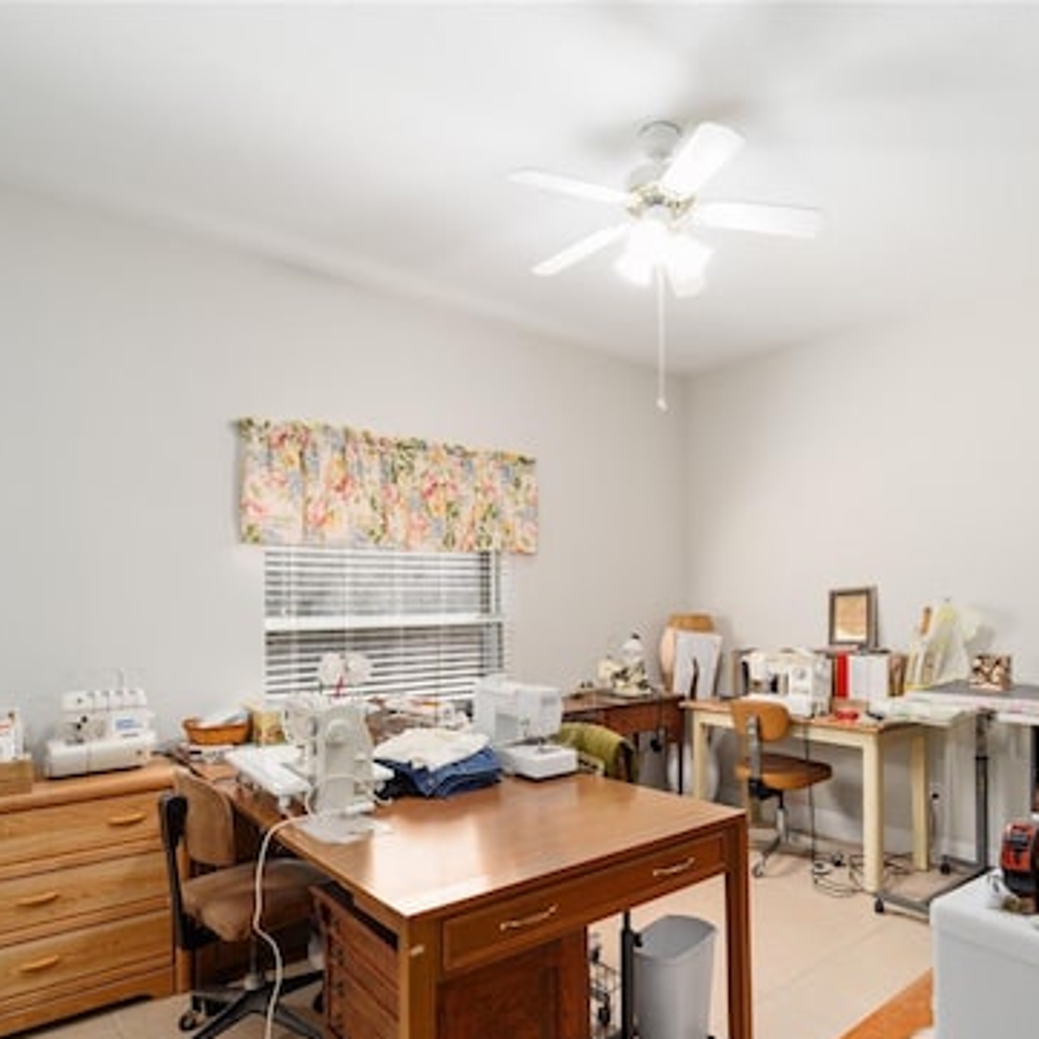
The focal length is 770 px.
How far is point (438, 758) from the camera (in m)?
2.379
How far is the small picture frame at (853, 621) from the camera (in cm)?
423.4
